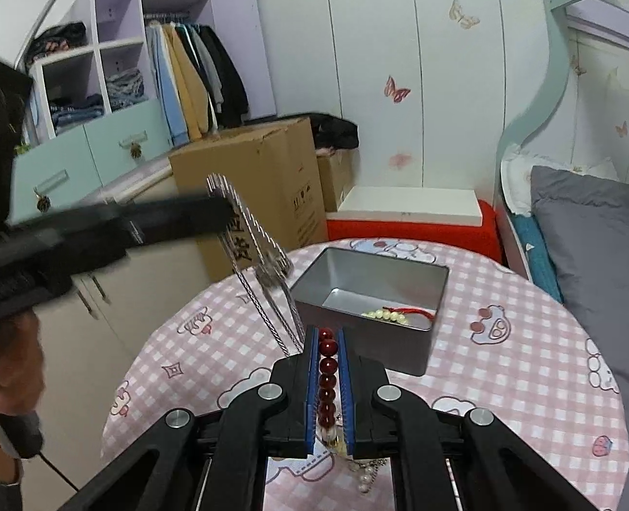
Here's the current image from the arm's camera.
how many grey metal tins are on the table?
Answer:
There is one grey metal tin on the table.
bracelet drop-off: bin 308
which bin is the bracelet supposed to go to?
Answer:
bin 308
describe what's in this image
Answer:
A gripper holds a dark red beaded bracelet over a round table with a pink checked cloth, where a grey metal tin holds more jewellery, with a bed, cardboard boxes and a wardrobe behind.
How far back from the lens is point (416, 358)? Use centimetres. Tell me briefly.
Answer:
24.4 cm.
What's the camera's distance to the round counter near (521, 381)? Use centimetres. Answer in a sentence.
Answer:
The depth is 22.0 cm.
